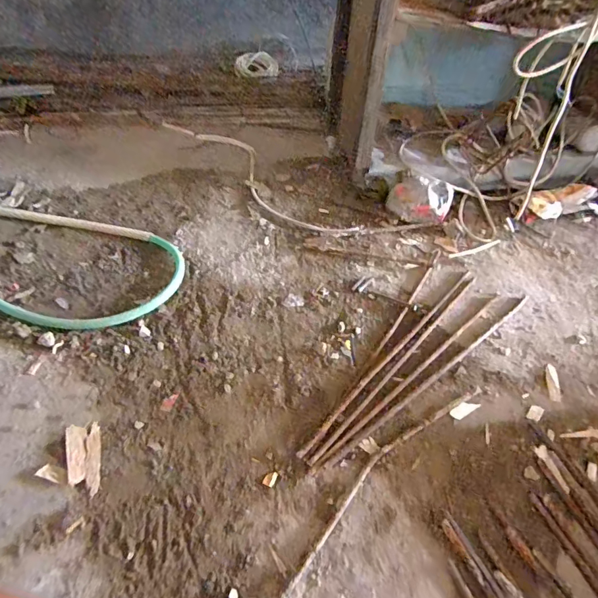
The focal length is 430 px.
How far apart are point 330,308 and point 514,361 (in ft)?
1.143

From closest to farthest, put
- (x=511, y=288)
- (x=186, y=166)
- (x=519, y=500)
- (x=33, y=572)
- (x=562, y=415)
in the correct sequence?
(x=33, y=572) < (x=519, y=500) < (x=562, y=415) < (x=511, y=288) < (x=186, y=166)

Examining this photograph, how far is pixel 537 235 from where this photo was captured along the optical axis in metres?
1.034

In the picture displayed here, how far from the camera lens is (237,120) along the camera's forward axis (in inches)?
55.75

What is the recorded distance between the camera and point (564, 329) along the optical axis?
2.723 ft

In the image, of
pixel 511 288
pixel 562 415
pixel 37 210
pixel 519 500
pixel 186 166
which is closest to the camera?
pixel 519 500

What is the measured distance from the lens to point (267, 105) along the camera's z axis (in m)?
1.511

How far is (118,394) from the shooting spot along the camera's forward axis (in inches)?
27.51

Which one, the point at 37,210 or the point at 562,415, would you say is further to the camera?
the point at 37,210

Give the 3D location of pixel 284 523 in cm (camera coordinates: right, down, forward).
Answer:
(-1.9, 29.8, 56.7)

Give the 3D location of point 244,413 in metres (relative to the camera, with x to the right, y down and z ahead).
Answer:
(-0.088, 0.182, 0.681)

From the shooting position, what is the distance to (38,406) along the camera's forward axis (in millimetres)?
667

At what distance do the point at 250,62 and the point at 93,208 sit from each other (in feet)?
3.174

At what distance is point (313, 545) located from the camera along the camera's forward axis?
0.548 meters

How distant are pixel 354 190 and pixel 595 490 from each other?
0.794m

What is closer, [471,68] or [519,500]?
[519,500]

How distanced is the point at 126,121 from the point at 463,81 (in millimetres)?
1054

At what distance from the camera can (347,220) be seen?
105.1 centimetres

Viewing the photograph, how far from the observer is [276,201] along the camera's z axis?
1.088 m

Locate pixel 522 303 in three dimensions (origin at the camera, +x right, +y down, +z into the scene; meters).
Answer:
(0.456, 0.010, 0.873)

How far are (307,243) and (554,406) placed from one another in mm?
576

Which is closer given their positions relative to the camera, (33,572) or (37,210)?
(33,572)

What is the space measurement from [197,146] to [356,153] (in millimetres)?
499
